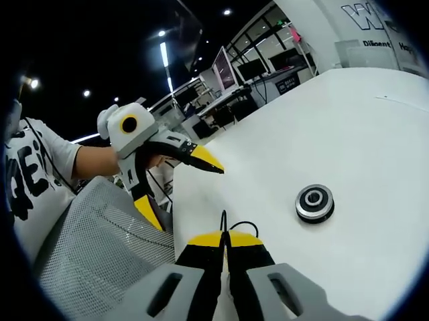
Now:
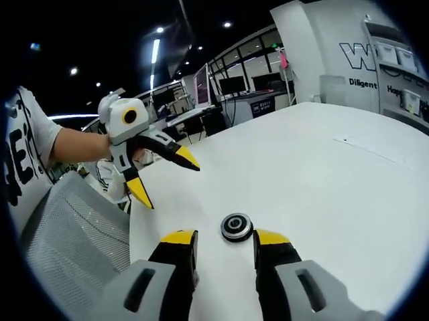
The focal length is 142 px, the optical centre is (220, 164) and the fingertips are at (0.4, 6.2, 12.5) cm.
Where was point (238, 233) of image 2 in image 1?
[319, 210]
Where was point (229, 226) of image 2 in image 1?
[307, 202]
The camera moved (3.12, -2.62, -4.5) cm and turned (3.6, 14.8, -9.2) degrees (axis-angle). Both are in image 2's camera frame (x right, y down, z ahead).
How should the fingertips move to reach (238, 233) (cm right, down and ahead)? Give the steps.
Match in image 1: (319, 210)
Lens distortion: too large to triangulate
Estimated depth ≈ 16.6 cm
Right of the camera ≈ 2.3 cm
Down from the camera ≈ 8.9 cm
Offset = (right, down, depth) − fingertips = (2.3, 8.9, 16.6) − (0.4, 6.2, 12.5) = (1.9, 2.7, 4.1) cm
Would closing now pinch that exact spot? no
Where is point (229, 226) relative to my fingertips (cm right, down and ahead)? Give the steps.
Match in image 1: (307, 202)
Lens distortion: too large to triangulate
Estimated depth ≈ 17.7 cm
Right of the camera ≈ 1.2 cm
Down from the camera ≈ 8.2 cm
Offset = (right, down, depth) − fingertips = (1.2, 8.2, 17.7) − (0.4, 6.2, 12.5) = (0.8, 2.0, 5.2) cm
Would closing now pinch that exact spot? no
